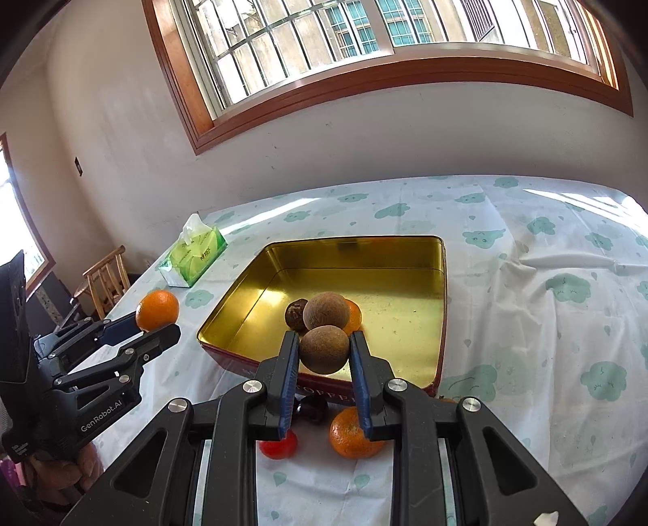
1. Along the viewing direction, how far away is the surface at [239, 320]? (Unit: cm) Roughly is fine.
30 centimeters.
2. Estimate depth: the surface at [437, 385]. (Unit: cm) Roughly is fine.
Roughly 14 centimeters.
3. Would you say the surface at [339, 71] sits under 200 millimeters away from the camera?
No.
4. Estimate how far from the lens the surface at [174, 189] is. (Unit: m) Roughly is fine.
Roughly 1.00 meters from the viewpoint.
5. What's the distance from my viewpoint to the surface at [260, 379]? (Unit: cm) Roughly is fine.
Somewhere near 8 centimeters.
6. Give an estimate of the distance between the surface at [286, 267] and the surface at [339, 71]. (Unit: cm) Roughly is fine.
That's roughly 56 centimeters.
